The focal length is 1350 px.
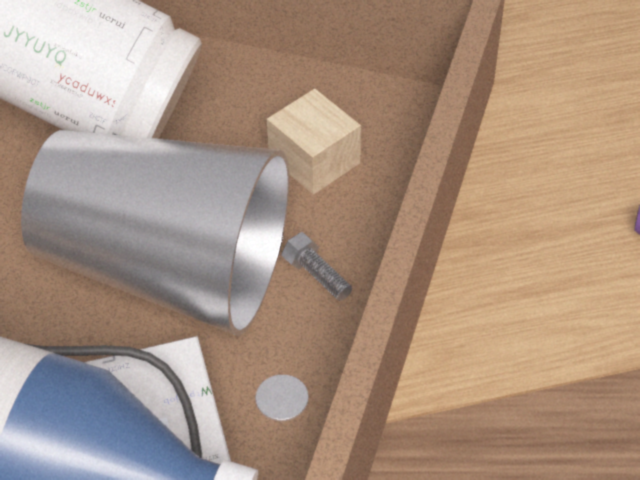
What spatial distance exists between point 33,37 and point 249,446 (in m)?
0.22

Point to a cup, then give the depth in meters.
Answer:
(162,219), 0.599 meters

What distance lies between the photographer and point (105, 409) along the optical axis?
1.637ft

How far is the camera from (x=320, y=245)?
0.69 m

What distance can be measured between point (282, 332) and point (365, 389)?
0.11 metres

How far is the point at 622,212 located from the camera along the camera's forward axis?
2.304ft

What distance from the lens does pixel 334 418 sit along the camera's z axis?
540 mm

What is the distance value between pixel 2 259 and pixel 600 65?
35.0 cm

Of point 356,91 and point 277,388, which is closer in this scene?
point 277,388

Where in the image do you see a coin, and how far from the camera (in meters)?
(282,398), 0.628 meters

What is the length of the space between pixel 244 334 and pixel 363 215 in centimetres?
9.5

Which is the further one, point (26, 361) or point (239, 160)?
point (239, 160)

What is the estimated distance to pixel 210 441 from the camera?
22.98 inches

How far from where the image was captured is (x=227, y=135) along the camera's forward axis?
2.411 ft

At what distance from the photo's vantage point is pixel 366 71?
765 mm

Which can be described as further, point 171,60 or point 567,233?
point 567,233

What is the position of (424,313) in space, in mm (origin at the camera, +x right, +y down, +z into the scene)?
(51, 36, 663)

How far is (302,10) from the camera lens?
2.445 ft

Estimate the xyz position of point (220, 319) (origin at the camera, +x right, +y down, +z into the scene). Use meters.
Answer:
(-0.045, 0.036, 0.609)
